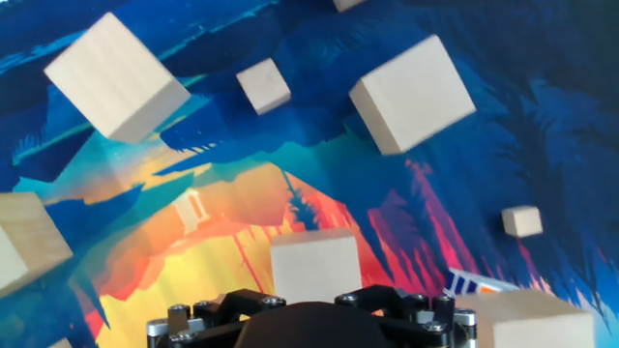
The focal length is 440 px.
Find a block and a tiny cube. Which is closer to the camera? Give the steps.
Block: at (108, 73), depth ≈ 28.9 cm
Tiny cube: at (261, 80), depth ≈ 32.3 cm
Compare the depths: 28.9 < 32.3
Answer: block
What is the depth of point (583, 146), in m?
0.366
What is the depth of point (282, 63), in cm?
35.3
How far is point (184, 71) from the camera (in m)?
0.349
